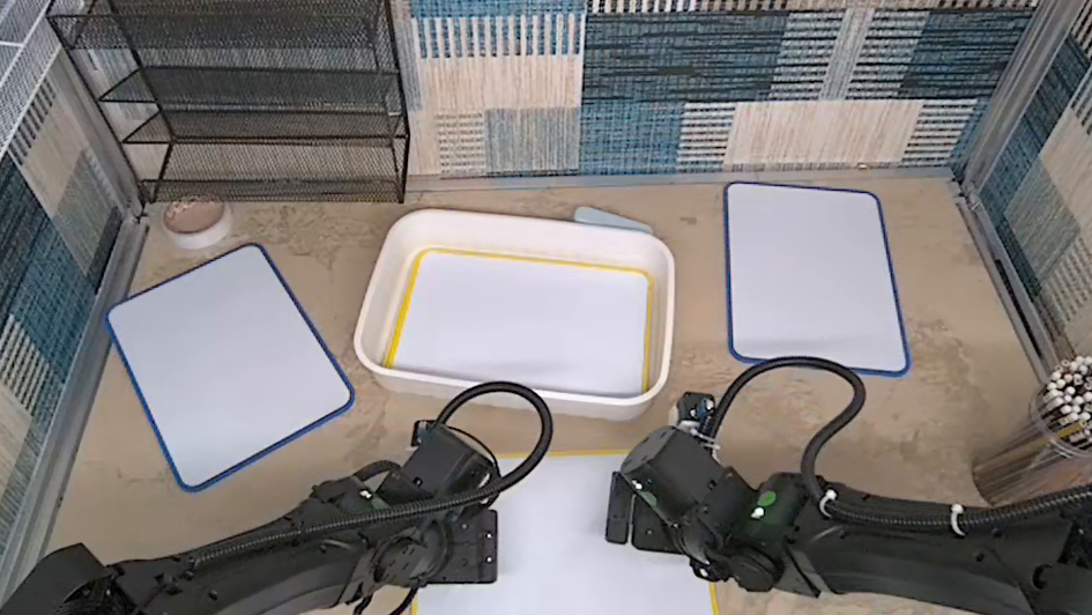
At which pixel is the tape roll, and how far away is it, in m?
(195, 222), 1.186 m
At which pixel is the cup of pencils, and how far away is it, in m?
(1075, 401), 0.794 m
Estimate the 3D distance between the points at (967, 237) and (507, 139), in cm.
63.3
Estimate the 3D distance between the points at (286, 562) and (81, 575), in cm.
13.6
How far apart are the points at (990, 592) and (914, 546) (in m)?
0.049
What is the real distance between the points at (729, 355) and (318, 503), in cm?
58.3
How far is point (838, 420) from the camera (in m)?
0.717
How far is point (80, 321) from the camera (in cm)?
114.0
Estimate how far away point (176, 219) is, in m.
1.197
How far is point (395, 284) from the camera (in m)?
1.103
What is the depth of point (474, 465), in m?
0.720
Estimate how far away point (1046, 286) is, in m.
1.119
